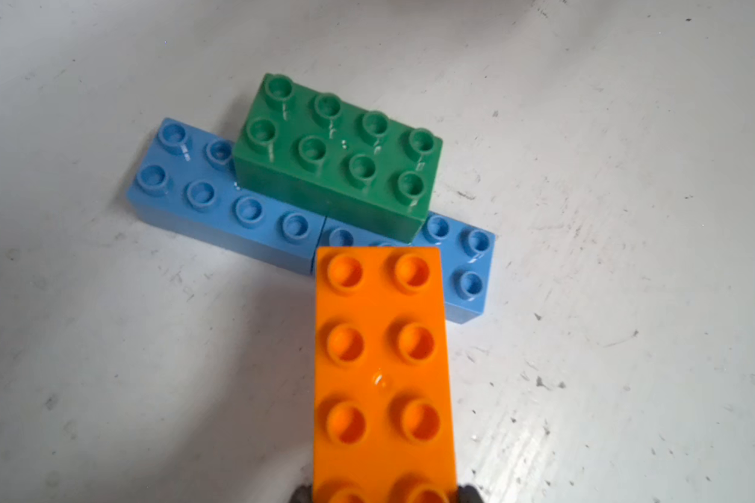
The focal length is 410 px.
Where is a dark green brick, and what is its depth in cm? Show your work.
Pixel: (332, 157)
Edges: (244, 125), (432, 190)
Size in the image = √((432 − 244)² + (190 − 125)²) = 199 px
Real size ≈ 6.2 cm
Distance = focal length × real size ÷ size in the image = 410 × 6.2 ÷ 199 = 12.8 cm
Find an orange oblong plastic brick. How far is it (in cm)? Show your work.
Pixel: (384, 436)
Edges: (315, 400), (450, 399)
Size in the image = √((450 − 315)² + (400 − 399)²) = 135 px
Real size ≈ 3.0 cm
Distance = focal length × real size ÷ size in the image = 410 × 3.0 ÷ 135 = 9.1 cm
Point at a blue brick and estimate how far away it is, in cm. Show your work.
Pixel: (183, 195)
Edges: (141, 164), (321, 230)
Size in the image = √((321 − 141)² + (230 − 164)²) = 192 px
Real size ≈ 6.2 cm
Distance = focal length × real size ÷ size in the image = 410 × 6.2 ÷ 192 = 13.2 cm
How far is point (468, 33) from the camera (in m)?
0.211
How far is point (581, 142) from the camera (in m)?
0.205
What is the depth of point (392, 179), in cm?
13.4
